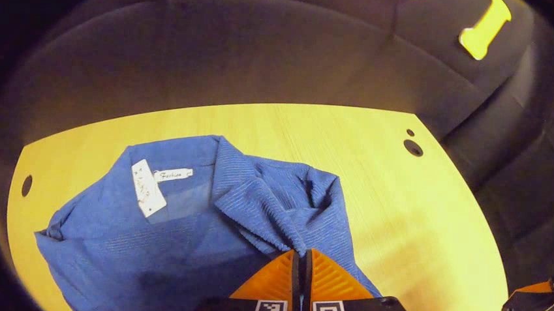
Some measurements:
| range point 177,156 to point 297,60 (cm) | 22.7 |
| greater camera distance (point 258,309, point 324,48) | point 324,48 |
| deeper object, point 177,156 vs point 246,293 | point 177,156 |
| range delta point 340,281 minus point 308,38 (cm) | -16.0 |
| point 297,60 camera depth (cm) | 28.5 |
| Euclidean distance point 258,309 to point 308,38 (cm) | 32.0 |
